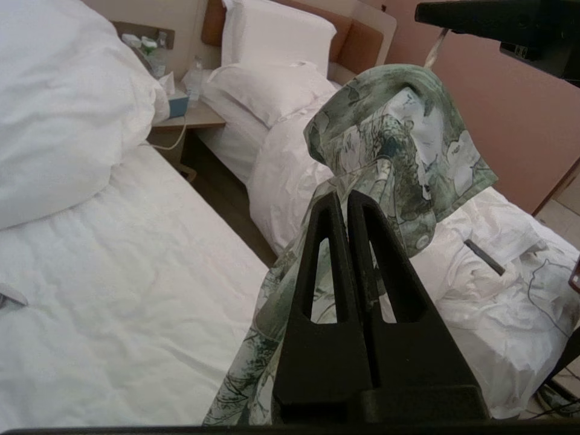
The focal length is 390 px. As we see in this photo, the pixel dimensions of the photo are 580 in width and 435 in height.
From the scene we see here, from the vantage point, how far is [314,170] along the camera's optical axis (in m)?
1.422

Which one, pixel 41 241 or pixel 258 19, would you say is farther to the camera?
pixel 258 19

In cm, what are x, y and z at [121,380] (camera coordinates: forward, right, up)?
(68.3, -29.1, -28.2)

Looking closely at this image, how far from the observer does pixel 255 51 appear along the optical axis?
1.931m

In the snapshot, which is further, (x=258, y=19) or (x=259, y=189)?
(x=258, y=19)

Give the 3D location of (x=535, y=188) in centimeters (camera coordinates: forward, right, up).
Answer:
(237.5, 154.2, 18.0)

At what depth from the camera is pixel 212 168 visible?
208.1 cm

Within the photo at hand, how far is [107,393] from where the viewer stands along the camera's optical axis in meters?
0.661

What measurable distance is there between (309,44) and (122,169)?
4.886ft

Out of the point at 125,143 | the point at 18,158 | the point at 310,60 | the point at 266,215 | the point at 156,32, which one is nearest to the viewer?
the point at 18,158

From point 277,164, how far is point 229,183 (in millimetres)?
618

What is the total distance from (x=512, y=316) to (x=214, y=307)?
2.966ft

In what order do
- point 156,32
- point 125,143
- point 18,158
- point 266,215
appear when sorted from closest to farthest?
point 18,158 → point 125,143 → point 266,215 → point 156,32

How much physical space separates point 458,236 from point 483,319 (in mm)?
270

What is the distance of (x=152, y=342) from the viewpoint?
75.3 cm

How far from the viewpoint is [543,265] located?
4.869 feet

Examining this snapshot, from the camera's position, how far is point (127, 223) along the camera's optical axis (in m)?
0.982

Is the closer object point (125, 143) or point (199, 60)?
point (125, 143)

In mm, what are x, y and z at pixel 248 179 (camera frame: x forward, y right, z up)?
(1780, -184, 171)

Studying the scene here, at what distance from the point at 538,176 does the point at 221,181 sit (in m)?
1.913

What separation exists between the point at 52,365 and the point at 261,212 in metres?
0.939

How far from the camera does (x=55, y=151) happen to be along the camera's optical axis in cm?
86.5

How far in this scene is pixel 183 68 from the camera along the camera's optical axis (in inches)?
79.13
